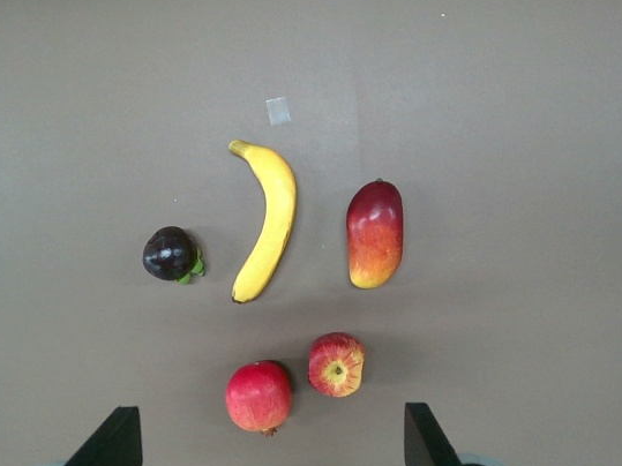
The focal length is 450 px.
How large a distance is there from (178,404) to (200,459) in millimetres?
81

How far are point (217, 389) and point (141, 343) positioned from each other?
0.372ft

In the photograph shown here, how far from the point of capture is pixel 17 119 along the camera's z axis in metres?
0.539

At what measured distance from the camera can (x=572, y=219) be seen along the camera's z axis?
52.5cm

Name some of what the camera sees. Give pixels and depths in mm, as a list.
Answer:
- small pale square (278, 111): 527 mm

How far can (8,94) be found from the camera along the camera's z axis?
53.7 cm

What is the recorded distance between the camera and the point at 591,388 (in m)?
0.542

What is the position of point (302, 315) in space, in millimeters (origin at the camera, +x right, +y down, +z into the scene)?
(-10, 102, 549)

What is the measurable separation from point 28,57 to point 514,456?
772 millimetres

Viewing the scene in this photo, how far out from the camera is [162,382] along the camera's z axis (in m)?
0.564

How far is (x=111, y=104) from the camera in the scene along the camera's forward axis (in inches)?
21.00

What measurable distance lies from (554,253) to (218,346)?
0.422 meters

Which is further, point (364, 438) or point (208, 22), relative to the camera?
point (364, 438)

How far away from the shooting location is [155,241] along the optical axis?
0.496 meters

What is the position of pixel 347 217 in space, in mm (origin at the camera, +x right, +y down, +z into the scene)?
(41, -17, 504)

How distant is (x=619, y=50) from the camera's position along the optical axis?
0.507 m

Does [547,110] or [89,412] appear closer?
[547,110]
